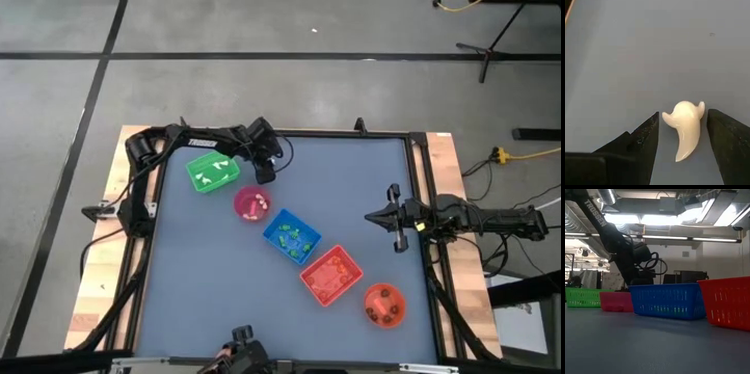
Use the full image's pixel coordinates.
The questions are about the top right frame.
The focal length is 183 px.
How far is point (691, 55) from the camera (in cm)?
11.6
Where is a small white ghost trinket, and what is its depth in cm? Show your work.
Location: (686, 125)
Edge pixels: (681, 102), (695, 148)
Size in pixels = sqrt((695 - 681)^2 + (148 - 102)^2) = 48 px
Physical size ≈ 2.7 cm
Distance from the camera = focal length * physical size / size in pixels = 183 * 2.7 / 48 = 10.3 cm
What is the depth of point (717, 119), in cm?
8.9
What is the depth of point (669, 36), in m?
0.120
